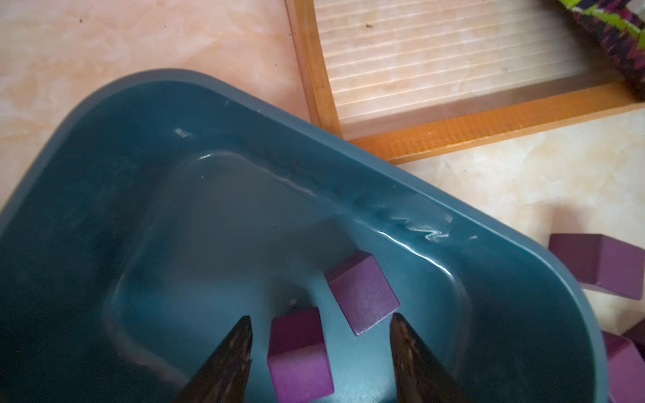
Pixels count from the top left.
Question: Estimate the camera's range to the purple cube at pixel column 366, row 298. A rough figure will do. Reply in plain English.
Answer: The purple cube at pixel column 366, row 298 sits about 12 cm away.

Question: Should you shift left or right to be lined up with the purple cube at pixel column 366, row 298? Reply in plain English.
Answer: Right, that's it.

